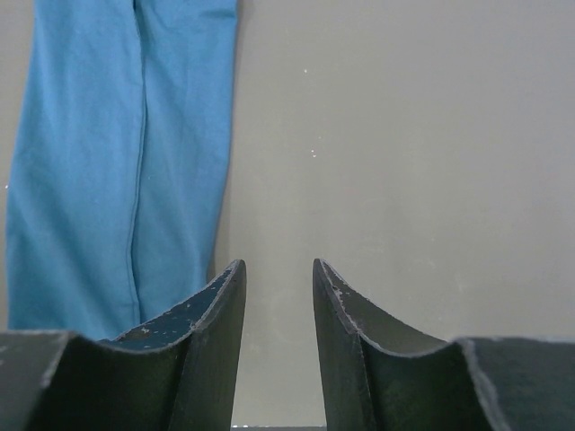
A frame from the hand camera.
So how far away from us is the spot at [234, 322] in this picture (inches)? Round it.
4in or so.
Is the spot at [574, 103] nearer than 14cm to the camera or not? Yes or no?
no
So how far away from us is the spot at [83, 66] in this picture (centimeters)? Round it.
I'd estimate 34cm.
